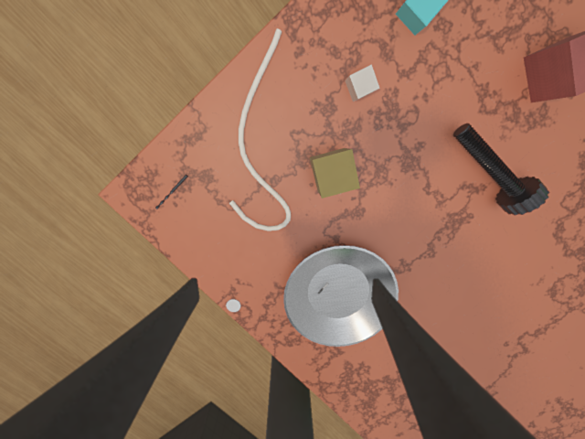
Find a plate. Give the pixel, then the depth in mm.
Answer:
(339, 299), 391 mm

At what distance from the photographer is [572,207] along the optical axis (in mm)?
361

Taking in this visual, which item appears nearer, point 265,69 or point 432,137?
point 265,69

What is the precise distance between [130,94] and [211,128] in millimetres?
783

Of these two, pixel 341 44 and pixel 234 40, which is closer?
pixel 341 44

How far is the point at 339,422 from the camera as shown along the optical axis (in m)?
1.335

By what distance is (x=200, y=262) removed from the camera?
0.375 meters

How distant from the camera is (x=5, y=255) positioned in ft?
3.442

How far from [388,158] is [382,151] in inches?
0.50

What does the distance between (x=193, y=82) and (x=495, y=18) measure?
841 millimetres

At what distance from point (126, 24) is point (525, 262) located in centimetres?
117.6

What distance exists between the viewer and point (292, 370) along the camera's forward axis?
0.432 meters

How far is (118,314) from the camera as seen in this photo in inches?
44.63

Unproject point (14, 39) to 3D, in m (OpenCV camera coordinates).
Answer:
(-0.877, -0.566, 0.842)

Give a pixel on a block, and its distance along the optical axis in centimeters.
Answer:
(557, 69), 27.9 centimeters

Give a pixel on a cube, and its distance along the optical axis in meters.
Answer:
[335,172], 0.298 meters

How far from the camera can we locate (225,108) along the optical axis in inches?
12.52

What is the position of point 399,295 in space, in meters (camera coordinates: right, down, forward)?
(0.159, 0.113, 0.396)

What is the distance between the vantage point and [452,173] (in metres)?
0.345

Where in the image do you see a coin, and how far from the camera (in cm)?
[233, 305], 39.3 cm

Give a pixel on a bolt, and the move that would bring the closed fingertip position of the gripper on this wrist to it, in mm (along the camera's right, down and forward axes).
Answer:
(515, 189), offset (271, -76, 165)

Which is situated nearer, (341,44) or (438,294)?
(341,44)
